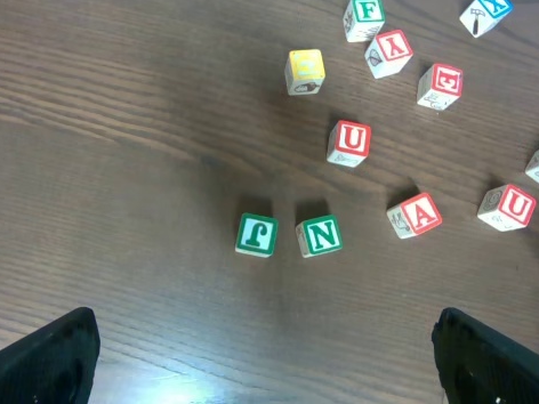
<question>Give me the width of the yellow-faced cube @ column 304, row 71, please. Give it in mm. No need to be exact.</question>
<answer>About 37 mm</answer>
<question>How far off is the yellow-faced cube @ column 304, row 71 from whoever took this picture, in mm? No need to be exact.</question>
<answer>About 346 mm</answer>
